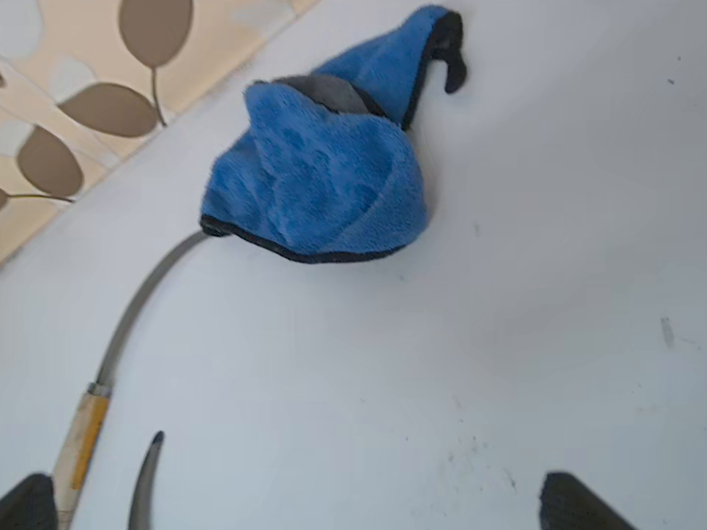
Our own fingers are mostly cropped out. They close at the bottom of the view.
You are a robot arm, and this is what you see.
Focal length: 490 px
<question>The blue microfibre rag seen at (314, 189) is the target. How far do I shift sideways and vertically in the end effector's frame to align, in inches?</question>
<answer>0.5 in to the right, then 1.9 in down</answer>
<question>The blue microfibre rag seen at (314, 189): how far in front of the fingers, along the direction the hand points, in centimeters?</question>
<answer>25.7 cm</answer>
